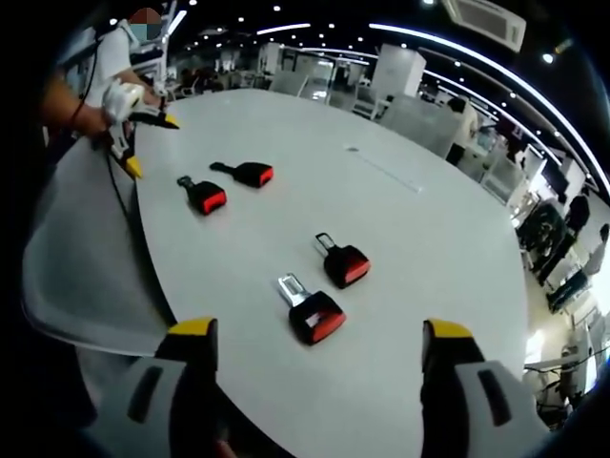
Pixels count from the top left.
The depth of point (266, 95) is 119.6 centimetres.
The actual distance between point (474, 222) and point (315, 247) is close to 50.7 centimetres.
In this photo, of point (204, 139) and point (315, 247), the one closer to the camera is point (315, 247).
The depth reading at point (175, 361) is 5.9 centimetres.
